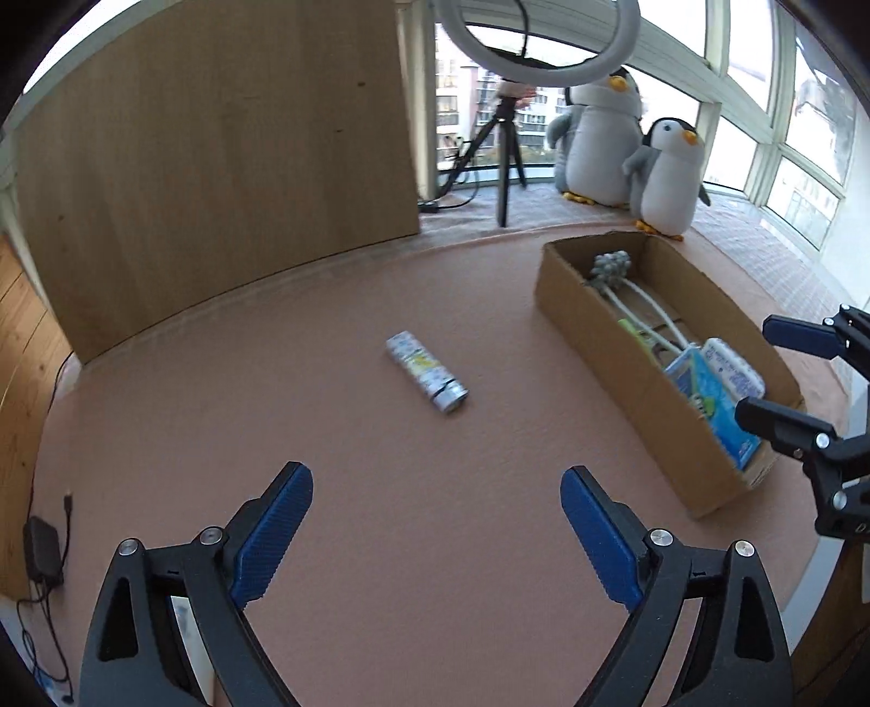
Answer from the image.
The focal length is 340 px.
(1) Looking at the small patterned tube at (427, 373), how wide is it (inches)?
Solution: 1.0 inches
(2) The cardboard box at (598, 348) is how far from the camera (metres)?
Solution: 0.241 metres
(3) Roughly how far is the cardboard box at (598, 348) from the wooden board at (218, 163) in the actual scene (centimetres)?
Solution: 42.2 centimetres
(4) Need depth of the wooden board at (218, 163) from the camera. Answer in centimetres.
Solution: 25.6 centimetres
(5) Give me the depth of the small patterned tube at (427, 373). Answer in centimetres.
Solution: 25.1 centimetres
